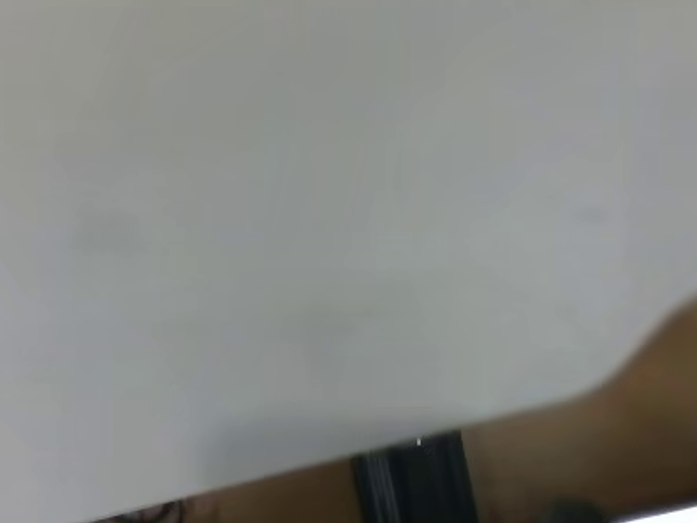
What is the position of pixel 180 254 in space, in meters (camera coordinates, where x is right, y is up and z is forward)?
(-0.060, 0.002, 0.389)

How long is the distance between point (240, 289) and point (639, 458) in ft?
2.652

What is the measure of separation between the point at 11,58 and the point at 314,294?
0.136 metres

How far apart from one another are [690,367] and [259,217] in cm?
81.6

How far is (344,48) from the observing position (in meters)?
0.393

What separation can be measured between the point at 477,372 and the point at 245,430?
85 millimetres

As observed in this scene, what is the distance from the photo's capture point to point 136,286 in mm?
389

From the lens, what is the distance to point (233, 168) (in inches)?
15.40

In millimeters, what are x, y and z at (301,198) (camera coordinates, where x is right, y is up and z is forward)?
(-17, 23, 389)

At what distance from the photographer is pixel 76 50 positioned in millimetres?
396

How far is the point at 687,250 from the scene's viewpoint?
38.3 centimetres

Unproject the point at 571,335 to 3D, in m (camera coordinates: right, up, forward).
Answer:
(0.080, -0.026, 0.382)

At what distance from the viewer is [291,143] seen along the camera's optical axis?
15.40 inches

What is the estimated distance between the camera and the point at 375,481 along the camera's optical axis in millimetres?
1148

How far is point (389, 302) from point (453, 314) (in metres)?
0.023

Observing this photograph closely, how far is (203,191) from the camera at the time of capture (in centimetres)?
39.1

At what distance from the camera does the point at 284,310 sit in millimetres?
386

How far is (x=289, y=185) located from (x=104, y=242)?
0.069m
